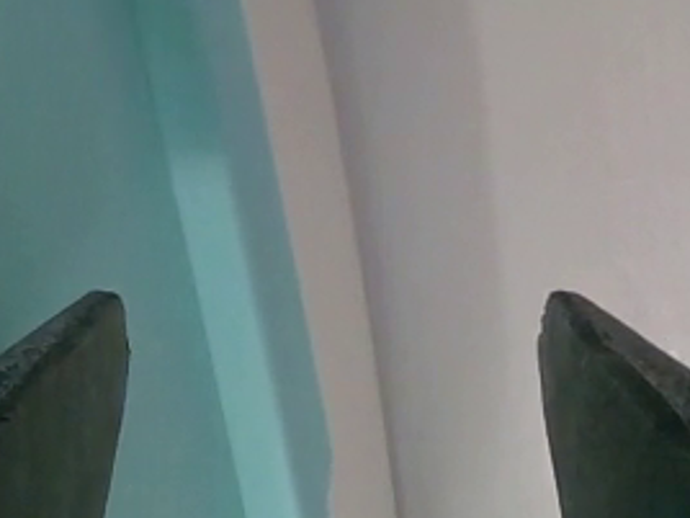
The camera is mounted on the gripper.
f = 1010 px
- camera-to-spot at pixel (639, 328) distance: 0.250 m
- distance from camera to the spot at pixel (644, 346): 0.124 m
- estimated 3D distance, the spot at pixel (34, 354) to the spot at pixel (230, 277): 0.069 m
